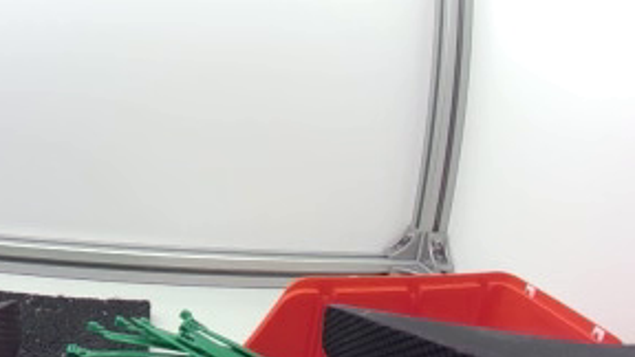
The estimated depth of pixel [360, 80] from the camera is 65.5 centimeters.
Between pixel [309, 34] and pixel [188, 40], the distance is 15.4 centimeters.
The range from the camera to pixel [188, 40] is 57.7 centimeters.
